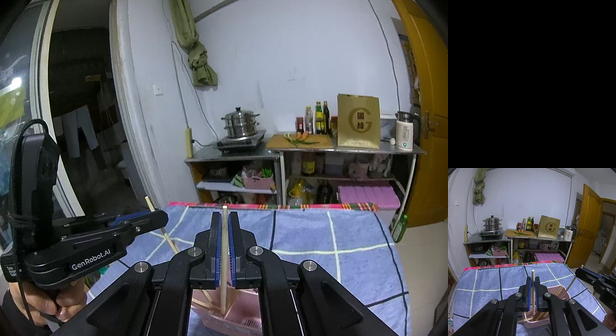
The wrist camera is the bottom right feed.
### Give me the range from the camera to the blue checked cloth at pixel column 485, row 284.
Measured from the camera, the blue checked cloth at pixel column 485, row 284 is 13.5 inches away.

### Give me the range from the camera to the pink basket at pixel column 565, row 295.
Measured from the camera, the pink basket at pixel column 565, row 295 is 8.6 inches away.

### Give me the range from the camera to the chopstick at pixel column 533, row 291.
Measured from the camera, the chopstick at pixel column 533, row 291 is 4.4 inches away.

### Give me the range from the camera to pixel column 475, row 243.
Measured from the camera, pixel column 475, row 243 is 41.0 inches away.

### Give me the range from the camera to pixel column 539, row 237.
Measured from the camera, pixel column 539, row 237 is 45.3 inches away.

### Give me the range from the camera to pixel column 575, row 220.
Measured from the camera, pixel column 575, row 220 is 61.3 inches away.

